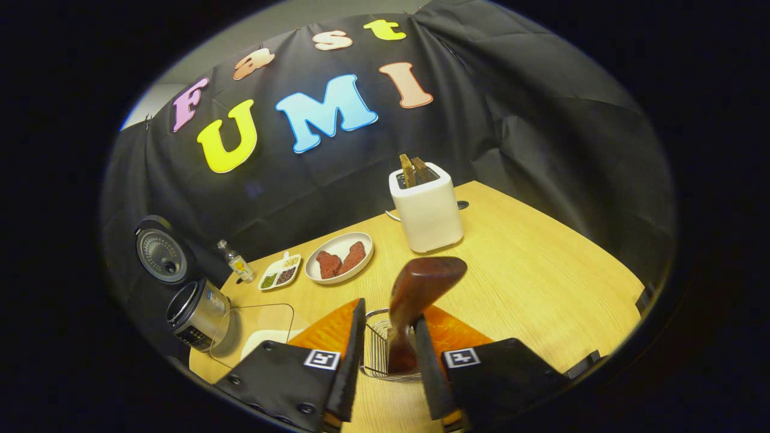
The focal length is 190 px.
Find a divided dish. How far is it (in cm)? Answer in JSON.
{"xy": [280, 273], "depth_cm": 51.7}
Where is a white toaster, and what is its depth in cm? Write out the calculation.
Location: (427, 207)
Edge pixels: (399, 214), (454, 198)
Size in pixels = √((454 - 399)² + (214 - 198)²) = 57 px
Real size ≈ 10.9 cm
Distance = focal length · real size / size in pixels = 190 · 10.9 / 57 = 36.3 cm
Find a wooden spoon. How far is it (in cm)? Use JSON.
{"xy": [421, 285], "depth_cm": 8.5}
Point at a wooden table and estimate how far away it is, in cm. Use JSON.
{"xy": [541, 282], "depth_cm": 21.2}
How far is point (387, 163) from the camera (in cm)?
77.4
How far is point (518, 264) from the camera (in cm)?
26.8
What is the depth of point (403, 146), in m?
0.759
